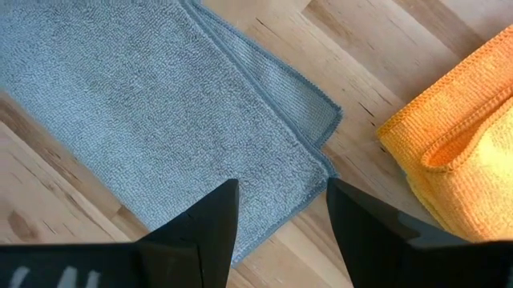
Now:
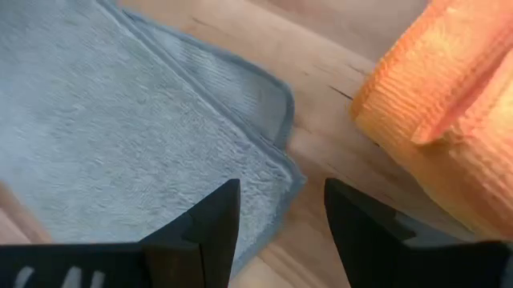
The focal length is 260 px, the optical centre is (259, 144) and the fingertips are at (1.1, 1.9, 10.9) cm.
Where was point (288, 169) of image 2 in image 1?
[325, 166]
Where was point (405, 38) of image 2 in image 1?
[425, 93]
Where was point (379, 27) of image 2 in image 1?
[402, 69]
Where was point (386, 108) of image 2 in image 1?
[405, 136]
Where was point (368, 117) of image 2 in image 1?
[391, 138]
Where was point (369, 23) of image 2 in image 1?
[395, 63]
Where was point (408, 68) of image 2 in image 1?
[423, 114]
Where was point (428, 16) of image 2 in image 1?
[442, 82]
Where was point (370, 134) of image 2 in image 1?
[390, 149]
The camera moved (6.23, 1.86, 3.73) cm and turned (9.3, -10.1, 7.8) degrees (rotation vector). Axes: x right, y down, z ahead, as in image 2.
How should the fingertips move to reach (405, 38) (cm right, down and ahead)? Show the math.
Match in image 1: (425, 93)
Lens distortion: small
Corrected for the turn = (425, 93) rotated by (-9.3, 10.1, -7.8) degrees = (485, 104)
Parallax in x = 485 − 405 = 80 px
Pixels from centre = 485 − 259 = 226 px
Depth = (focal length × move right − pixels from centre × move ahead) / parallax = (260 × 6.23 − 226 × 3.73) / 80 = (1619.8 − 842.98) / 80 = 776.82 / 80 = 9.7 cm
Right of the camera = (x − centre x) × depth / focal length = (405 − 259) × 9.7 / 260 = 5.4 cm
Down from the camera = (y − centre y) × depth / focal length = (38 − 144) × 9.7 / 260 = -4.0 cm
From the fingertips = (right, down, depth) − fingertips = (5.4, -4.0, 9.7) − (1.1, 1.9, 10.9) = (4.3, -5.9, -1.2) cm
Between the fingers? no
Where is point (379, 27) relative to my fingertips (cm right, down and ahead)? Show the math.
Match in image 1: (402, 69)
Lens distortion: small
Corrected for the turn = (402, 69) rotated by (-9.3, 10.1, -7.8) degrees = (451, 84)
Parallax in x = 451 − 379 = 72 px
Pixels from centre = 451 − 259 = 192 px
Depth = (focal length × move right − pixels from centre × move ahead) / parallax = (260 × 6.23 − 192 × 3.73) / 72 = (1619.8 − 716.16) / 72 = 903.64 / 72 = 12.6 cm
Right of the camera ≈ 5.9 cm
Down from the camera ≈ -5.8 cm
From the fingertips = (right, down, depth) − fingertips = (5.9, -5.8, 12.6) − (1.1, 1.9, 10.9) = (4.8, -7.7, 1.7) cm
Between the fingers? no
